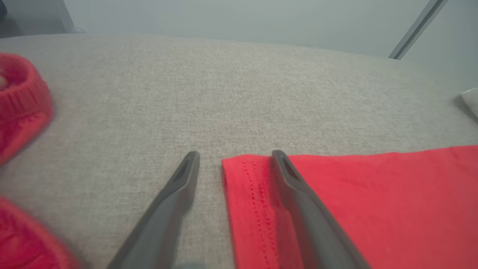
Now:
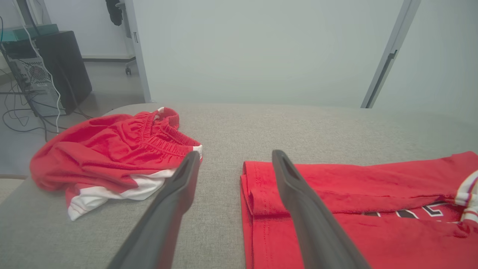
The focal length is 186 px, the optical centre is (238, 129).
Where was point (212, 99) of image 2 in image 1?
[177, 29]
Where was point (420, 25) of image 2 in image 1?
out of view
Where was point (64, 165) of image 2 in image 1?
out of view
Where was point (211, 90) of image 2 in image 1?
[174, 12]
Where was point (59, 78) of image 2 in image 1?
out of view
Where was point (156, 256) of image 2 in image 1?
on the gripper
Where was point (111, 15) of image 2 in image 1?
out of view
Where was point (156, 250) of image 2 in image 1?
on the gripper
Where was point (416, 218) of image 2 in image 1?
out of view
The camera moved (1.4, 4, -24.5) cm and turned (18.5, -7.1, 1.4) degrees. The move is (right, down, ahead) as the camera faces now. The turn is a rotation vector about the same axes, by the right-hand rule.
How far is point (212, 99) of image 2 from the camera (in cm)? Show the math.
In image 1: (177, 29)
Lens distortion: small
Without the rotation = (177, 29) rotated by (-18.5, 7.1, -1.4) degrees = (205, 100)
Shift in x = 205 − 212 = -7 px, too small to triangulate
Depth by eye ≈ 80.3 cm
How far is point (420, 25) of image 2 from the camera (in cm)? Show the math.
In image 1: out of view, so can't triangulate
Depth by eye ≈ 68.0 cm
